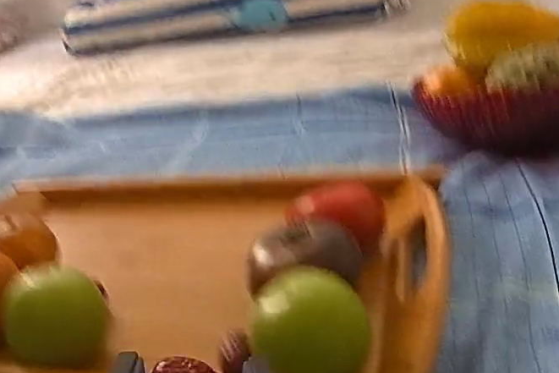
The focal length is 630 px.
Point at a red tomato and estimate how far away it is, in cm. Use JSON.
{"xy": [349, 205], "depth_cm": 38.3}
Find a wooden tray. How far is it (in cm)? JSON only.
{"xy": [166, 247], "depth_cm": 46.0}
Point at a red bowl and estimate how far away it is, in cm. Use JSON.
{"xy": [508, 121], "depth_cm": 48.6}
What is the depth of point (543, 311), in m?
0.31
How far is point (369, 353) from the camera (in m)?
0.31
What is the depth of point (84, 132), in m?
0.76
